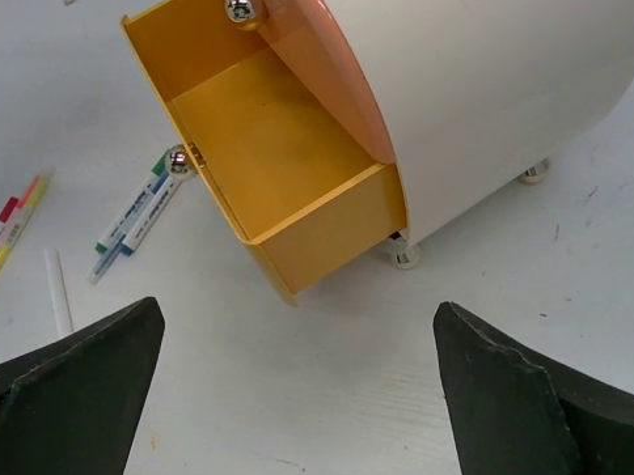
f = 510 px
Q1. Which of pixel (x=110, y=288) and pixel (x=240, y=83) is the camera farther from?
A1. pixel (x=110, y=288)

Q2. Checking: how far is pixel (x=371, y=297) from pixel (x=110, y=288)? Give it in m.
A2. approximately 0.240 meters

Q3. How far away from the viewer does pixel (x=136, y=119) sit? Give it in m.
A3. approximately 0.566 meters

Q4. How far is pixel (x=385, y=151) from where the picture was taken? Give it in m.
A4. approximately 0.238 meters

Q5. How much distance separates the camera from pixel (x=279, y=173)? Give it in m.
A5. approximately 0.354 meters

Q6. In this picture, how far from the camera is pixel (x=474, y=440)? Give it in m.
A6. approximately 0.114 meters

